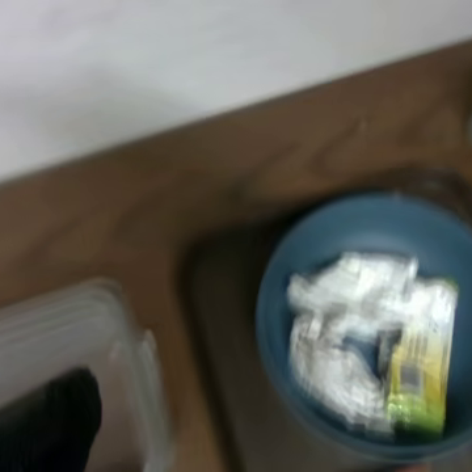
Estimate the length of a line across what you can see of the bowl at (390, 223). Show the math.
Physical span ~ 20.0 cm
Edges: (333, 441), (443, 210)
Span in the image = sqrt((443 - 333)**2 + (441 - 210)**2) = 256 px
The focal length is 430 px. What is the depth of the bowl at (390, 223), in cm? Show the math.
Distance from the camera = focal length * physical span / span in the image = 430 * 20.0 / 256 = 33.6 cm
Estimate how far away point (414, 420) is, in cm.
30.4
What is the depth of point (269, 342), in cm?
31.4
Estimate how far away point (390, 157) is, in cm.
44.0
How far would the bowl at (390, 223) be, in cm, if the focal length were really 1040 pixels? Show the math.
Distance from the camera = focal length * physical span / span in the image = 1040 * 20.0 / 256 = 81.2 cm
